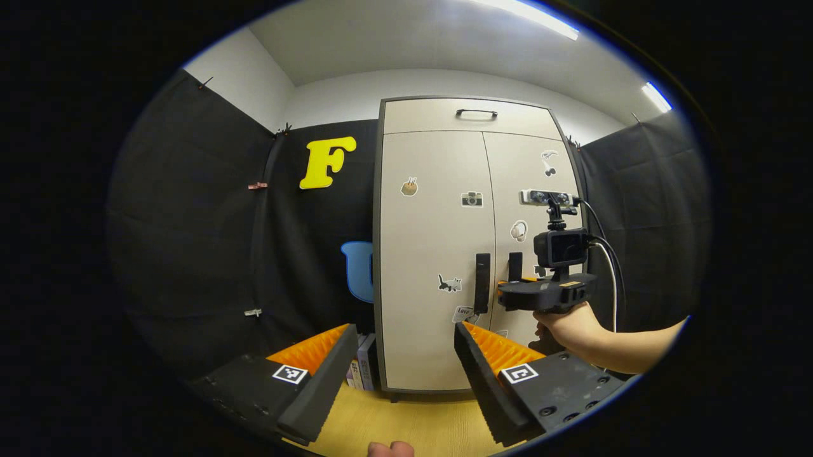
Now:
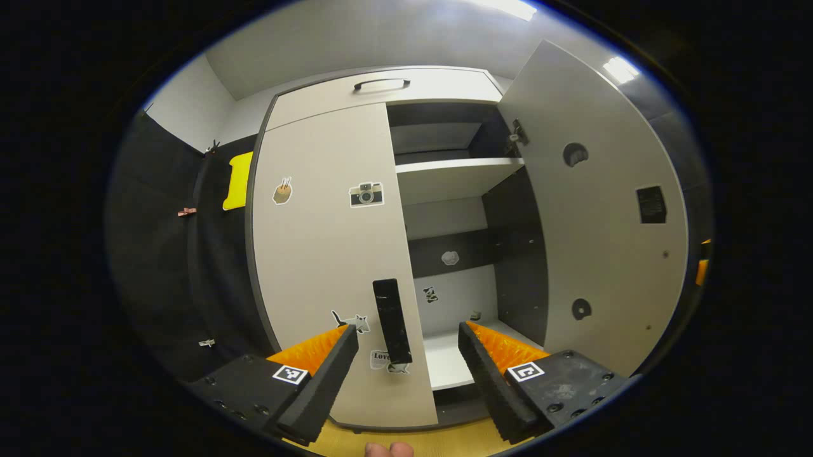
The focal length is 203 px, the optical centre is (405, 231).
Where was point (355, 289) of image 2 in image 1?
[458, 261]
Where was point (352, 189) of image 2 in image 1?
[462, 194]
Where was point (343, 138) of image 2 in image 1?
[455, 156]
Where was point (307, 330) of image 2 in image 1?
[413, 290]
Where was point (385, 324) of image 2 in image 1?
[478, 283]
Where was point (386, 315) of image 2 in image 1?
[480, 276]
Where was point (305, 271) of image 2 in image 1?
[423, 246]
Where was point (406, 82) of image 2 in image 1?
[494, 115]
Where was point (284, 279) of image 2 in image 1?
[405, 251]
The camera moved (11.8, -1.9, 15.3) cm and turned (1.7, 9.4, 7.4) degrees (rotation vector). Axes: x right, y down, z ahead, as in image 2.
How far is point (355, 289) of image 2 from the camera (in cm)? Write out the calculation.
In image 1: (458, 261)
Lens distortion: too large to triangulate
Depth: about 26.0 cm
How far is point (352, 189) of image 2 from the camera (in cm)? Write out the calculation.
In image 1: (462, 194)
Lens distortion: too large to triangulate
Depth: about 27.6 cm
